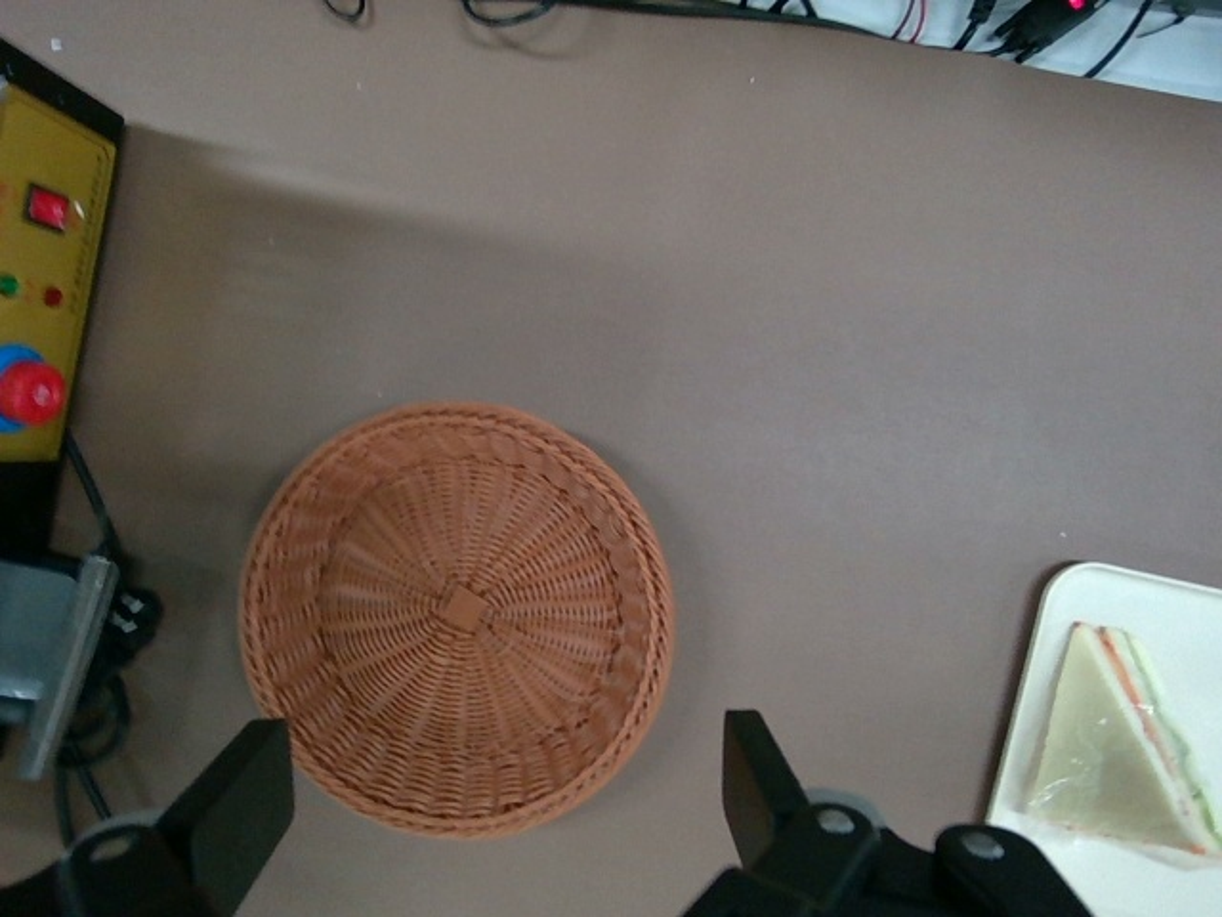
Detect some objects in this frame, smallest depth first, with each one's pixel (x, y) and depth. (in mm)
yellow control box: [56, 174], 476 mm
wrapped sandwich: [1112, 763], 527 mm
brown wicker basket: [459, 619], 529 mm
white square plate: [1179, 625], 531 mm

